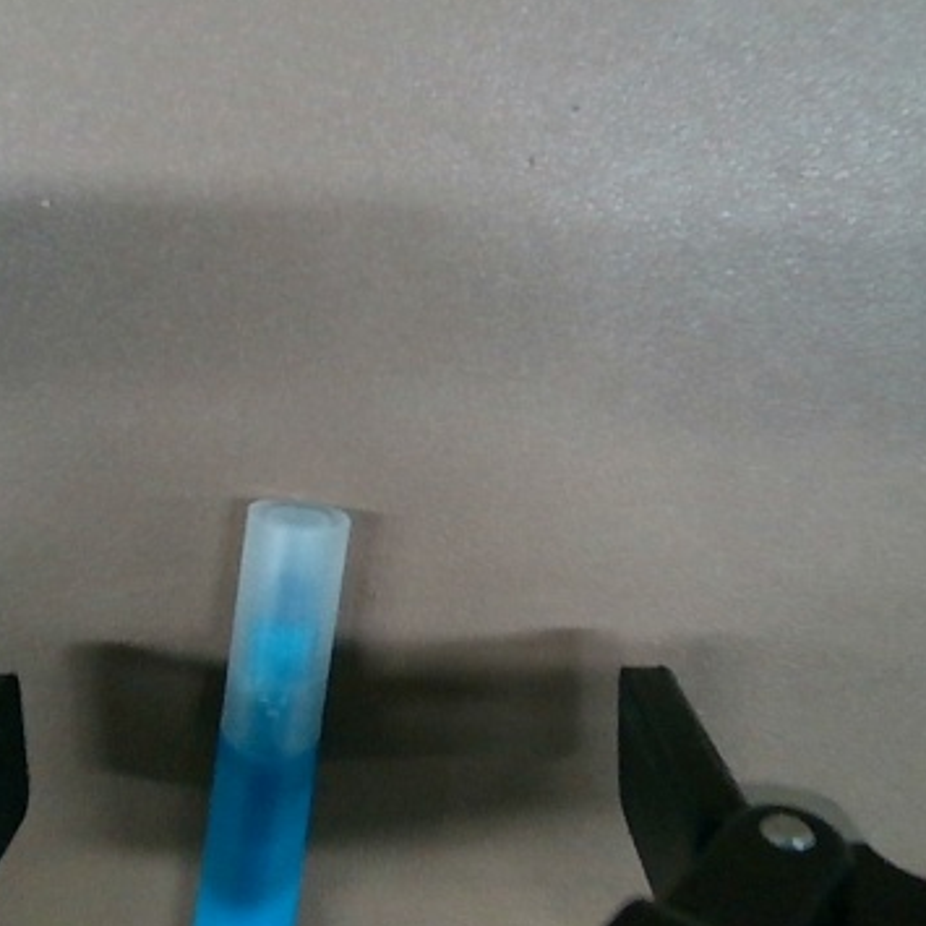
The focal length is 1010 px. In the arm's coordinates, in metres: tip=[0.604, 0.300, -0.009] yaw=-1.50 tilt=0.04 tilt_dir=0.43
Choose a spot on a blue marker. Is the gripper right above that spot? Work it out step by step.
Blue marker: at (293, 538)
Where the gripper would land: (323, 687)
Gap right in the picture ~ -0.003 m
Gap up in the picture ~ 0.028 m
Picture right, in the arm's axes = (cos(yaw), sin(yaw)) = (cos(-1.50), sin(-1.50)) = (0.071, -0.997)
Picture up, in the arm's axes = (-sin(yaw), cos(yaw)) = (0.997, 0.071)
Move = gap right * picture right + gap up * picture up = -0.003 * (0.071, -0.997) + 0.028 * (0.997, 0.071) = (0.028, 0.005) m
Target = tip + move = (0.604, 0.300) + (0.028, 0.005) = (0.632, 0.305) m
Distance to move = sqrt(0.028**2 + 0.005**2) = 0.028 m
Lined up (within 0.02 m)? 0.028 >= 0.02, so no
